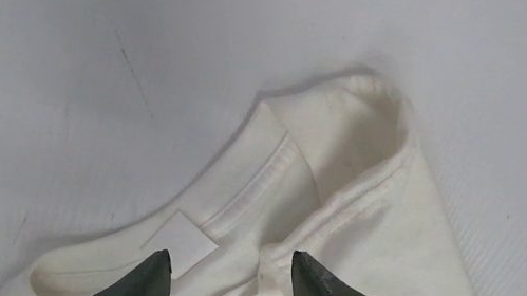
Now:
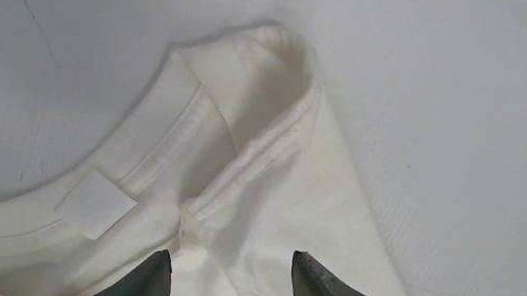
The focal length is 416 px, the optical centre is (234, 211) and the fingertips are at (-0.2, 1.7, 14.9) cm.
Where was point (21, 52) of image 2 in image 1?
[119, 103]
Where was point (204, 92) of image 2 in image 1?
[290, 140]
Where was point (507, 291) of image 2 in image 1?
out of view
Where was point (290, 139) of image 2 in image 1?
[380, 194]
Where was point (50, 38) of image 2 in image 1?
[145, 90]
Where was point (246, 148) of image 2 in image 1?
[332, 200]
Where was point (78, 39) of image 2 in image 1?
[171, 90]
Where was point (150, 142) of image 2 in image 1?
[234, 188]
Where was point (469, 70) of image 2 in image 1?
out of view
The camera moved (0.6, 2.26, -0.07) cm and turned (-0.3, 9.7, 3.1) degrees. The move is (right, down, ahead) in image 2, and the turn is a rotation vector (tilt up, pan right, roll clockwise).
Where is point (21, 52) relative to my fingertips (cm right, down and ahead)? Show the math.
Match in image 1: (119, 103)
Lens distortion: small
With the camera's turn undone = (119, 103) rotated by (0.3, -9.7, -3.1) degrees = (32, 102)
Shift in y = 102 − 52 = 50 px
Pixels from centre = 102 − 211 = -109 px
Depth = (focal length × move down − pixels from centre × move ahead) / shift = (416 × 2.26 − (-109) × (-0.07)) / 50 = (940.16 − 7.63) / 50 = 932.53 / 50 = 18.7 cm
Right of the camera = (x − centre x) × depth / focal length = (21 − 234) × 18.7 / 416 = -9.6 cm
Down from the camera = (y − centre y) × depth / focal length = (52 − 211) × 18.7 / 416 = -7.1 cm
Offset = (right, down, depth) − fingertips = (-9.6, -7.1, 18.7) − (-0.2, 1.7, 14.9) = (-9.4, -8.8, 3.8) cm
Would the fingertips close on that exact spot? no
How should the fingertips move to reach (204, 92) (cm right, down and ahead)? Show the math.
Match in image 1: (290, 140)
Lens distortion: small
With the camera's turn undone = (290, 140) rotated by (0.3, -9.7, -3.1) degrees = (215, 137)
Shift in y = 137 − 92 = 45 px
Pixels from centre = 137 − 211 = -74 px
Depth = (focal length × move down − pixels from centre × move ahead) / shift = (416 × 2.26 − (-74) × (-0.07)) / 45 = (940.16 − 5.18) / 45 = 934.98 / 45 = 20.8 cm
Right of the camera = (x − centre x) × depth / focal length = (204 − 234) × 20.8 / 416 = -1.5 cm
Down from the camera = (y − centre y) × depth / focal length = (92 − 211) × 20.8 / 416 = -6.0 cm
Offset = (right, down, depth) − fingertips = (-1.5, -6.0, 20.8) − (-0.2, 1.7, 14.9) = (-1.3, -7.7, 5.9) cm
Would the fingertips close on that exact spot? no
